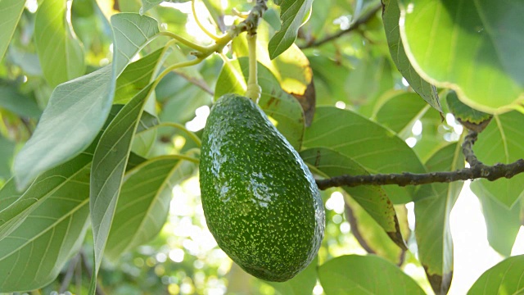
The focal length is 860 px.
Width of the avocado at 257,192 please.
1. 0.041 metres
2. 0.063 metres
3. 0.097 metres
2. 0.063 metres
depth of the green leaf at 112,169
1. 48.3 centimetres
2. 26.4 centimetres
1. 48.3 centimetres
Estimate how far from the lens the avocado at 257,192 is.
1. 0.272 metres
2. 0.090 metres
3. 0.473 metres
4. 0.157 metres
3. 0.473 metres
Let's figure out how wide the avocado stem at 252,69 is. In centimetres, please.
0.5 centimetres.
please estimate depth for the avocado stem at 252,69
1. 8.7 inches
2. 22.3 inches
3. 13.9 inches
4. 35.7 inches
2. 22.3 inches
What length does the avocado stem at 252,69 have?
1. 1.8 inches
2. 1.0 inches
1. 1.8 inches
